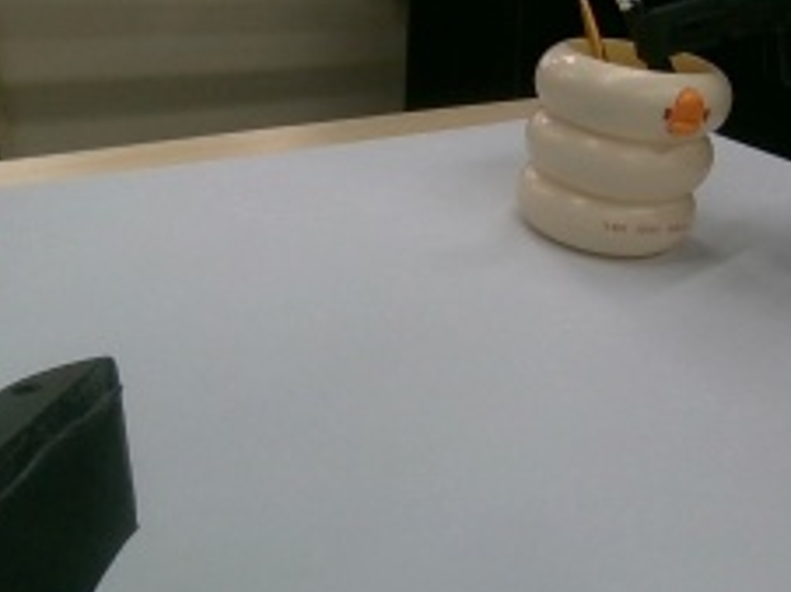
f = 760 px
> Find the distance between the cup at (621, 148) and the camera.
~0.377m
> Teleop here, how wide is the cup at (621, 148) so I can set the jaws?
~0.095m
